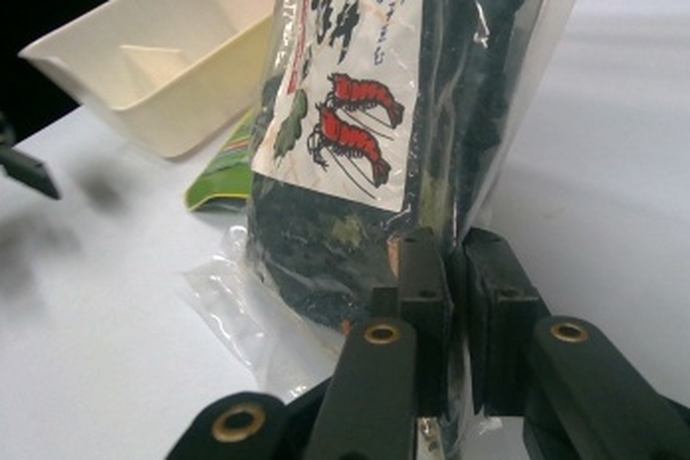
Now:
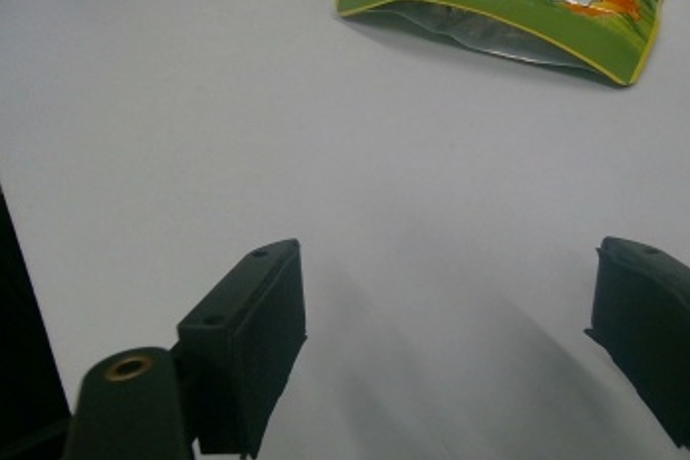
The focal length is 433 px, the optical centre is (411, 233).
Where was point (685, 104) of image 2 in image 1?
hidden
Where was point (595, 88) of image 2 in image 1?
hidden
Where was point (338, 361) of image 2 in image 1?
out of view
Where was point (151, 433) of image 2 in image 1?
on the gripper
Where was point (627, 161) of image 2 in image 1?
hidden
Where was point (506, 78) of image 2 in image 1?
hidden
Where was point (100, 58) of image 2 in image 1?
[27, 291]
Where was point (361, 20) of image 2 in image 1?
[208, 209]
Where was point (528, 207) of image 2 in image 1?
[285, 351]
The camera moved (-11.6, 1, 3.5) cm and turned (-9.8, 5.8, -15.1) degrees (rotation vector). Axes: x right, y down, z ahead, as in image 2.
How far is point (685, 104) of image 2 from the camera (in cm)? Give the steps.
In image 1: hidden, so can't triangulate
Depth by eye: about 16.5 cm
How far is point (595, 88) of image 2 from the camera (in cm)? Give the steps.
In image 1: hidden, so can't triangulate
Depth by eye: about 17.3 cm
